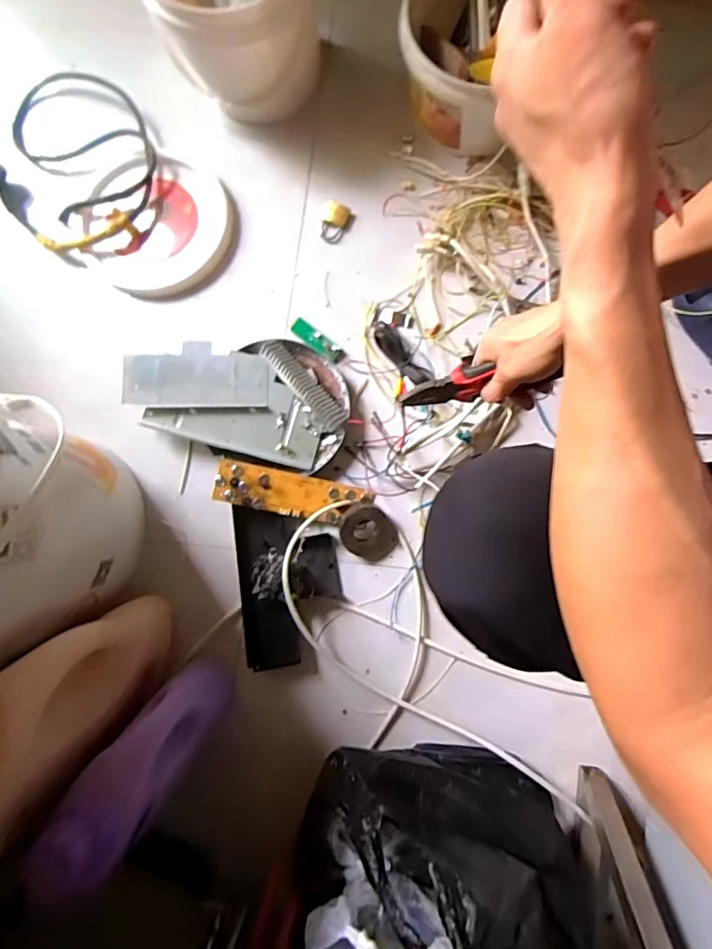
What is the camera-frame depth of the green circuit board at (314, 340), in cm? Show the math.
Edges: (292, 322), (342, 359)
Real size across the view: about 9.1 cm
Size in pixels = sqrt((342 - 292)^2 + (359 - 322)^2) = 62 px
Focal length: about 520 px
Depth = focal length * real size / size in pixels = 520 * 9.1 / 62 = 76.3 cm
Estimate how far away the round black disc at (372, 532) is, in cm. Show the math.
Edges: (338, 532), (398, 532)
Real size across the view: about 8.0 cm
Size in pixels = 398 - 338 = 60 px
Depth = focal length * real size / size in pixels = 520 * 8.0 / 60 = 69.3 cm
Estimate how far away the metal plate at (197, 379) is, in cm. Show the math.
Edges: (122, 374), (273, 374)
Real size across the view: about 21.1 cm
Size in pixels = 273 - 122 = 151 px
Depth = focal length * real size / size in pixels = 520 * 21.1 / 151 = 72.7 cm
